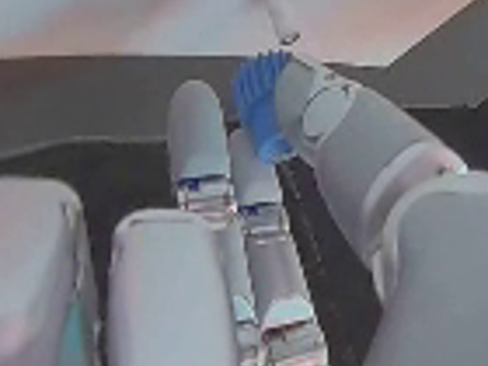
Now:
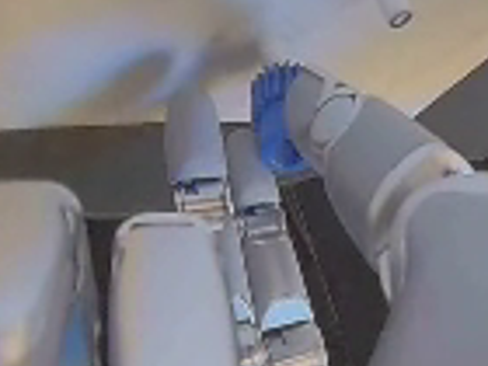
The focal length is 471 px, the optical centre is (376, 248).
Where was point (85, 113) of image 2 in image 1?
[117, 46]
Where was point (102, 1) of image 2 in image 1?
out of view
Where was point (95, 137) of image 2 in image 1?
[122, 68]
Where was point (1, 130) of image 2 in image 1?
[47, 59]
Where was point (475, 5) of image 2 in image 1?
out of view
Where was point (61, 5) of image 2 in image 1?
out of view
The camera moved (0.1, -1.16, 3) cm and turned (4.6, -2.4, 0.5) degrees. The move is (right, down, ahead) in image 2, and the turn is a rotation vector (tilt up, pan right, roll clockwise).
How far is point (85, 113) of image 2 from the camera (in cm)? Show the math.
Match in image 1: (117, 46)
Lens distortion: too large to triangulate
Estimated depth ≈ 11.9 cm
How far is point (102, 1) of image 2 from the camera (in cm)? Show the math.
Match in image 1: out of view, so can't triangulate
Estimated depth ≈ 8.9 cm
